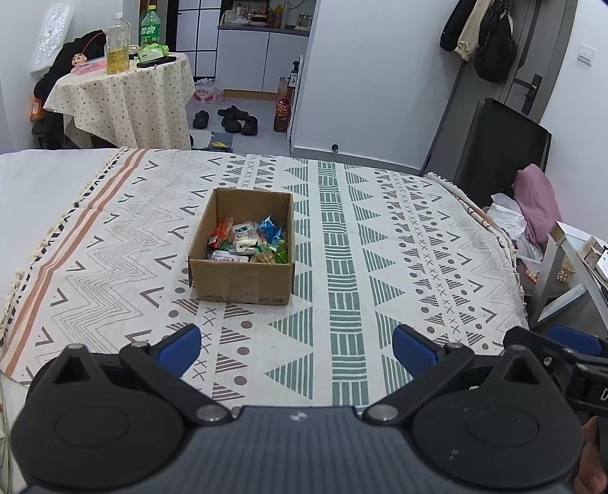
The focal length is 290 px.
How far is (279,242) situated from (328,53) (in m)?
1.406

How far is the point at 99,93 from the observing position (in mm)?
682

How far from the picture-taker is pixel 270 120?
87.21 inches

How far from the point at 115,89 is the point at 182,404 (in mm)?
1020

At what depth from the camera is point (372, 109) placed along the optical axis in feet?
5.331

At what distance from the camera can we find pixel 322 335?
44.6 centimetres

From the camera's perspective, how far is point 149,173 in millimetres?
710

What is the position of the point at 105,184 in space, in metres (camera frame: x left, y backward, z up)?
(0.532, -0.645, 0.173)

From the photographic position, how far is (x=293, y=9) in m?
2.307

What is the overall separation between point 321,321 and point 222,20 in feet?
10.084

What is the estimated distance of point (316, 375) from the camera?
0.399 m

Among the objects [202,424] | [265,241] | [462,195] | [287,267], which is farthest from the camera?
[462,195]

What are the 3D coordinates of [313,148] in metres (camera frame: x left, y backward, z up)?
(-0.065, -1.827, 0.638)

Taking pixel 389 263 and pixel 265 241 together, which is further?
pixel 389 263

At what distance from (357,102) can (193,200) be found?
1346 millimetres

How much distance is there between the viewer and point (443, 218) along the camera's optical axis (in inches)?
29.34

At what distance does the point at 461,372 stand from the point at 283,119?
7.060 ft

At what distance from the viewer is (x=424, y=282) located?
1.867 feet

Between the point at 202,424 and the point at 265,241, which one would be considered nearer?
the point at 202,424

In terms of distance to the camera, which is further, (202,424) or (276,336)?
(276,336)

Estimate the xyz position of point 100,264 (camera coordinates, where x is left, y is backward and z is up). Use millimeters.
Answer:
(388, -460, -31)

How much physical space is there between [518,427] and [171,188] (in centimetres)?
76.0

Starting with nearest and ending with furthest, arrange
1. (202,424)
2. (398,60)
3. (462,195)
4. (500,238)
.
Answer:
(202,424) < (500,238) < (462,195) < (398,60)
